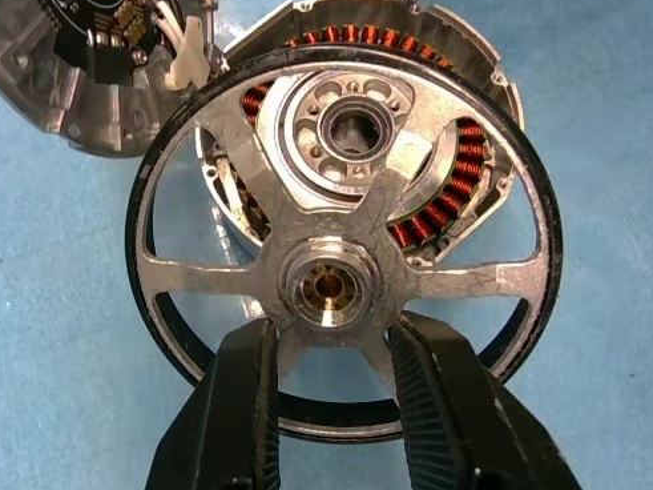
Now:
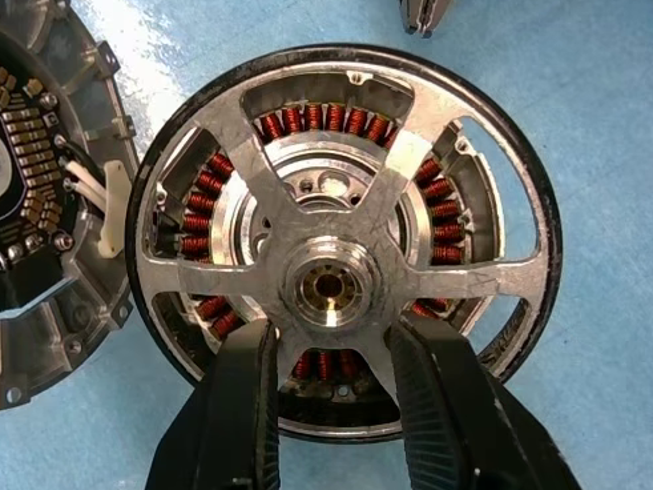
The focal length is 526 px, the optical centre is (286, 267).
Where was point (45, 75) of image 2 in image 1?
out of view
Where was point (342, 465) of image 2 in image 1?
[331, 362]
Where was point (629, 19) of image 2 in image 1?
out of view
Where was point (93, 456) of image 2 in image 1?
[105, 306]
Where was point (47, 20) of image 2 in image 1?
out of view
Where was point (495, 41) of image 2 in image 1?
[543, 23]
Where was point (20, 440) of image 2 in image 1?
[41, 278]
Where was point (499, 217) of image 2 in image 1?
hidden
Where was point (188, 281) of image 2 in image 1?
moved
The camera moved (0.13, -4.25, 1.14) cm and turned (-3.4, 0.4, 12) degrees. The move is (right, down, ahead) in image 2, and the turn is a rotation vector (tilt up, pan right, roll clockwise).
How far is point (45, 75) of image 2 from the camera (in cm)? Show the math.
Match in image 1: out of view, so can't triangulate
Depth by eye ≈ 10.8 cm
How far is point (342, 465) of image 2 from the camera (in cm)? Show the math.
Match in image 1: (331, 362)
Lens distortion: small
Without the rotation = (331, 362) rotated by (3.4, -0.4, -12) degrees = (342, 319)
Parallax in y = 319 - 465 = -146 px
Pixels from centre = 319 - 267 = 52 px
Depth = (focal length × move down - pixels from centre × move ahead) / parallax = (526 × (-4.25) - 52 × 1.14) / (-146) = (-2235.5 - 59.28) / (-146) = -2294.78 / (-146) = 15.7 cm
